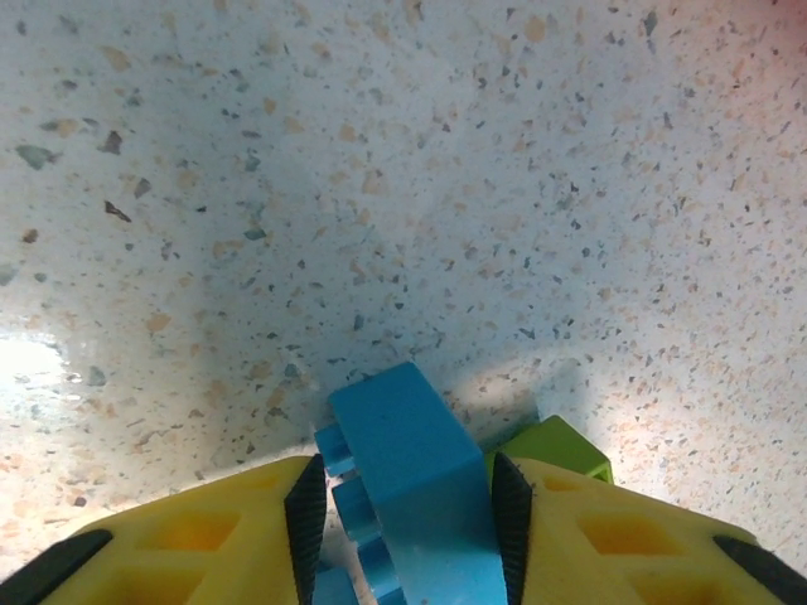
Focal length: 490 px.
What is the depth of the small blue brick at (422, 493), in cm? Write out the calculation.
Physical size ~ 2.6 cm
Opposite edges: (341, 518), (486, 474)
Apparent size = sqrt((486 - 341)**2 + (518 - 474)**2) = 152 px
Depth = focal length * physical size / apparent size = 490 * 2.6 / 152 = 8.4 cm
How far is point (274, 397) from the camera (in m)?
0.096
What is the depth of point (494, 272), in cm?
10.5
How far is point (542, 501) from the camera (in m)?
0.070
